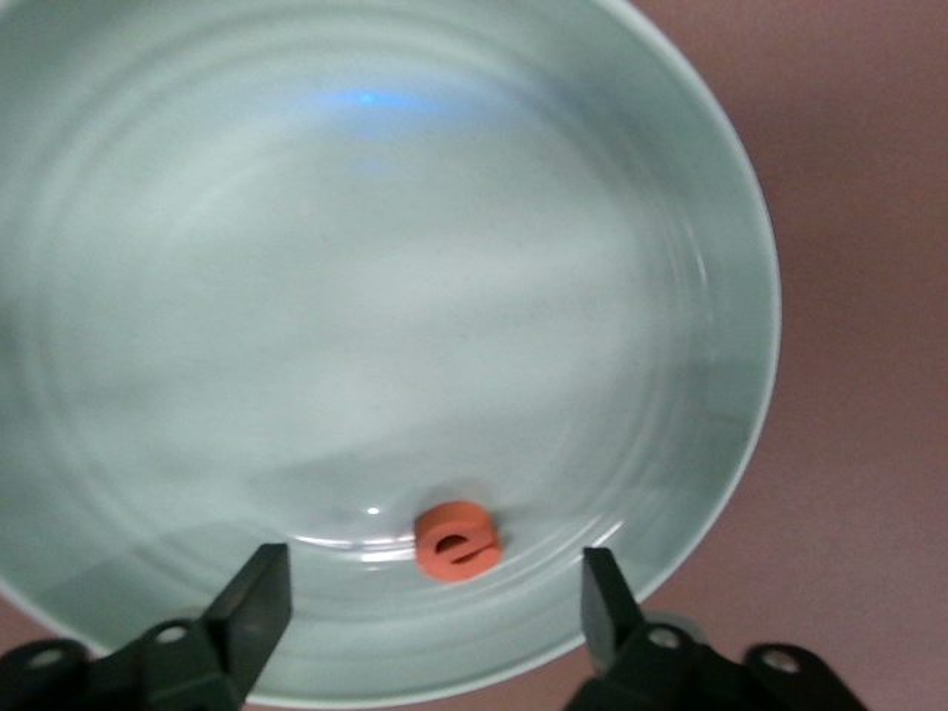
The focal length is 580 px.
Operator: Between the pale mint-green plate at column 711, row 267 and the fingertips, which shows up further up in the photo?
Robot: The pale mint-green plate at column 711, row 267.
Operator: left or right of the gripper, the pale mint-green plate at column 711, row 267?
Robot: Right.
